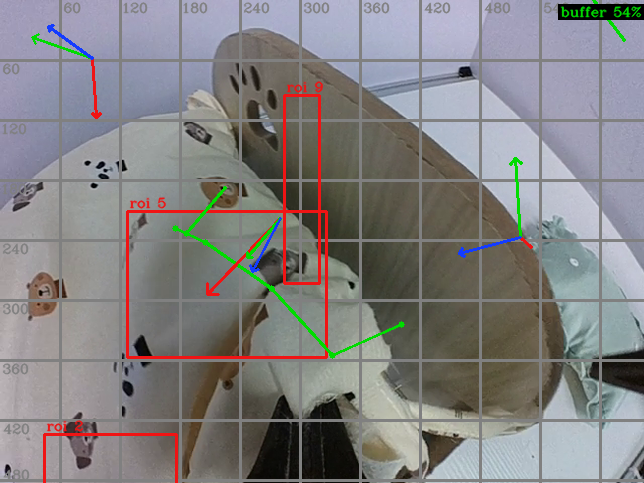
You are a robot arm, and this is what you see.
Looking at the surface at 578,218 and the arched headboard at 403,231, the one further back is the surface at 578,218.
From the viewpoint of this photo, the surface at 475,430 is 4 inches away.
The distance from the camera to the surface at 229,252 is 6 inches.
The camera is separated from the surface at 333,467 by 2 inches.
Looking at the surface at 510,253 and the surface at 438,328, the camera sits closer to the surface at 510,253.
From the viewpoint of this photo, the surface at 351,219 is 8 inches away.
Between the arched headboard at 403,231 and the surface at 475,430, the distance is 4 inches.
